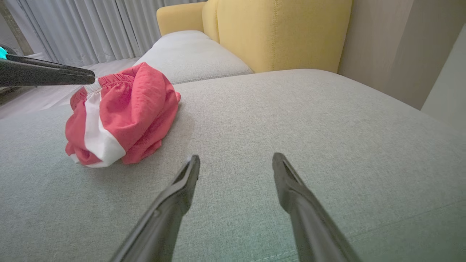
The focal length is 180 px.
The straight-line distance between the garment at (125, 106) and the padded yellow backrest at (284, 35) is 0.59 metres.
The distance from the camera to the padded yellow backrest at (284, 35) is 0.60 metres.
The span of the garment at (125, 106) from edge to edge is 0.16 metres.
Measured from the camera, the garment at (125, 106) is 0.21 metres away.
